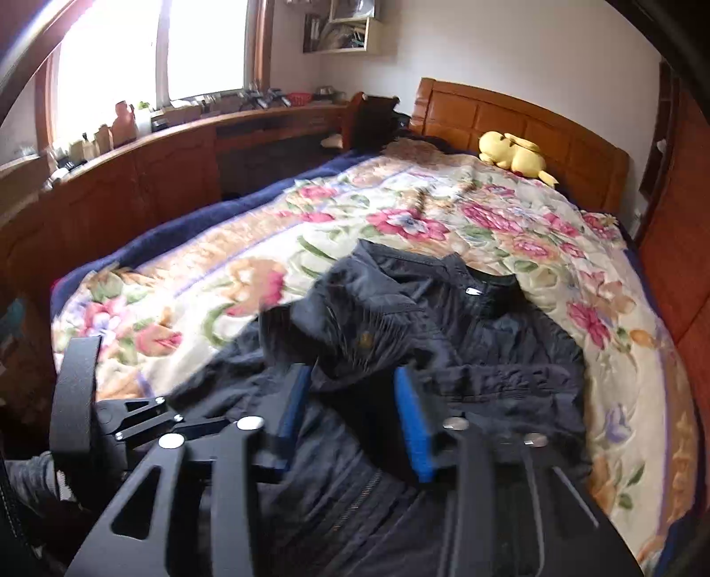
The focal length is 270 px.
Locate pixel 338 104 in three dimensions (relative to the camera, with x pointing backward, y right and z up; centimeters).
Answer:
(-168.2, -14.2, 141.1)

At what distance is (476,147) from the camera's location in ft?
4.670

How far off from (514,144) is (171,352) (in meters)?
1.632

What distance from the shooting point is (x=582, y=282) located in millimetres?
633

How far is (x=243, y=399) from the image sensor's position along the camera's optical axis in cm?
31.2

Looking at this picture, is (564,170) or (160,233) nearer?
(160,233)

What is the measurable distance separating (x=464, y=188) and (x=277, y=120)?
98.8cm

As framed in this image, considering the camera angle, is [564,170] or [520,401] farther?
[564,170]

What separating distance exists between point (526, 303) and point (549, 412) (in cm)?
24.4

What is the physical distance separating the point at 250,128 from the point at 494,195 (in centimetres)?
115.8

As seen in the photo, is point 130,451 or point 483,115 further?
point 483,115

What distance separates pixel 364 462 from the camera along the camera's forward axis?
26.9cm

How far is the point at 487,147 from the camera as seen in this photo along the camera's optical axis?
1231mm

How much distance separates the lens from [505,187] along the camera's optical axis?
1152mm

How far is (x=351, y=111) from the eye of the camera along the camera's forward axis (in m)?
1.010

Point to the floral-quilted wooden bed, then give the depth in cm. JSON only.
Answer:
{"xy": [400, 213], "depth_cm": 78.3}

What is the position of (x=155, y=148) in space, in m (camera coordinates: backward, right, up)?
(-0.731, -0.731, 0.563)

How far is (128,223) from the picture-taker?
78.4 centimetres
